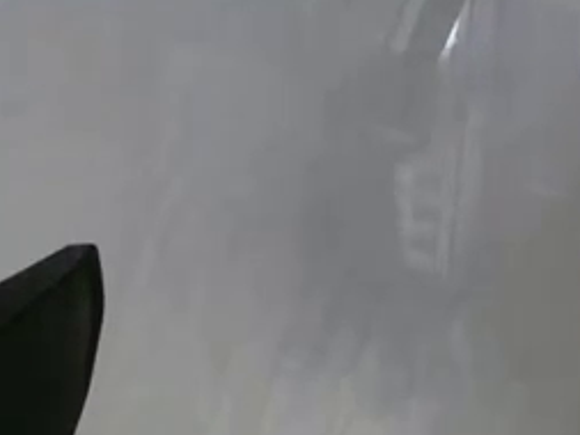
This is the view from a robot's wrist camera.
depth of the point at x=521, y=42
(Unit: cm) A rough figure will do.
~45cm.

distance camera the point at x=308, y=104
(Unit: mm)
~400mm.

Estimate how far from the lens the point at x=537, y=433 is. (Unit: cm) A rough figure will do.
~33cm.

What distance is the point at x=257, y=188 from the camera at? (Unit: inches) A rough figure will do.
~14in.

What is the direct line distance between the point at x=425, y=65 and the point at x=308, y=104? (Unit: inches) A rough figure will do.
~3in.

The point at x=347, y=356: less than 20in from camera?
Yes.

